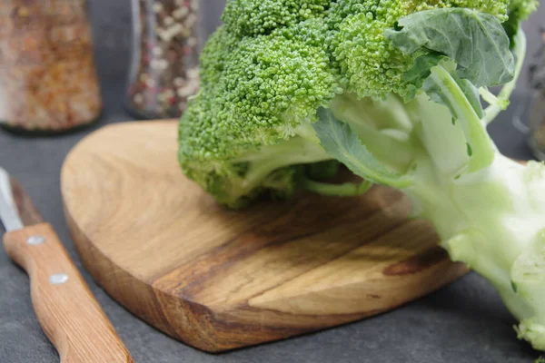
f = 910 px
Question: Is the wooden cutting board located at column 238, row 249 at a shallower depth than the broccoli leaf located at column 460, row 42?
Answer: nope

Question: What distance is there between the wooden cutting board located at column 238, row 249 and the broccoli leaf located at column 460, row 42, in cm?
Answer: About 15.5 centimetres.

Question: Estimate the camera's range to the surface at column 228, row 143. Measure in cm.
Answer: It's 44.0 centimetres away.

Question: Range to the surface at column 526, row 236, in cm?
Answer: Around 41.5 centimetres.

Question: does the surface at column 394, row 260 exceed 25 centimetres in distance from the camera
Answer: yep

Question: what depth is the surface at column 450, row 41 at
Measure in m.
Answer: The surface at column 450, row 41 sits about 0.373 metres away.

